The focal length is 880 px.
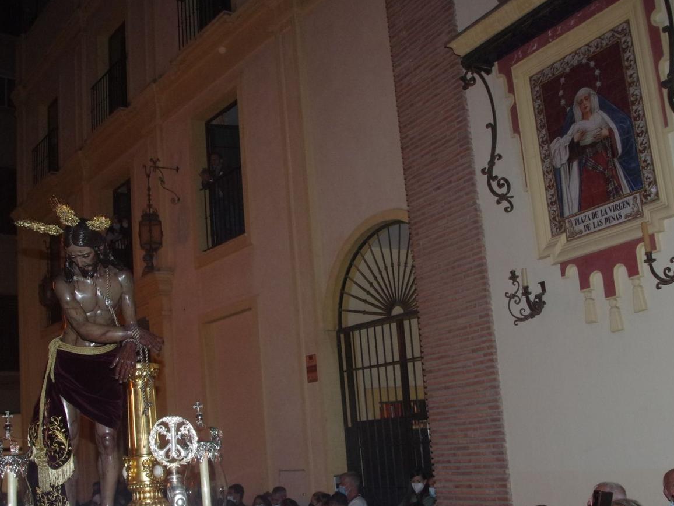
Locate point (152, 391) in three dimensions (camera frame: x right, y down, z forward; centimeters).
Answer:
(-138, 104, 652)

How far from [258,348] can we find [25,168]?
39.0ft

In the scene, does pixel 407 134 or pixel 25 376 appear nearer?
pixel 407 134

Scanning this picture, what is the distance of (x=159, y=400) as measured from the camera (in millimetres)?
15032

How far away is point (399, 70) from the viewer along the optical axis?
10143mm

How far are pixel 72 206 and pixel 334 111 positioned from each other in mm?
9404

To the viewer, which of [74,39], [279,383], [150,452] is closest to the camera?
[150,452]

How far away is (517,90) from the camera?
852 cm

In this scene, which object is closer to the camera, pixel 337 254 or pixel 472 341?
pixel 472 341

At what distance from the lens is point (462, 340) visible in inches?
355

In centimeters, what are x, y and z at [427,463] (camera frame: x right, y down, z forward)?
(108, 250, 1041)

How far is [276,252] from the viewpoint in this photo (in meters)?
12.7

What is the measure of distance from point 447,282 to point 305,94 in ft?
14.0

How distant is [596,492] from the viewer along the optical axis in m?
4.34

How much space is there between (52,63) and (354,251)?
12.6 metres

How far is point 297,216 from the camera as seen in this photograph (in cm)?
1226

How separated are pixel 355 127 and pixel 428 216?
91.5 inches

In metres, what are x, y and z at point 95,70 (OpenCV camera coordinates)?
(-5.15, -3.88, 18.89)

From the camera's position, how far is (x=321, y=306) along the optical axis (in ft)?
38.6

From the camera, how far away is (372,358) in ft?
37.3

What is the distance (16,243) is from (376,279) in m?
16.9

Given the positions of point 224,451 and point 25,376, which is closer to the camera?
point 224,451

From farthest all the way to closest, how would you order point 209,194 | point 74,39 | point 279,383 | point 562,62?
point 74,39, point 209,194, point 279,383, point 562,62
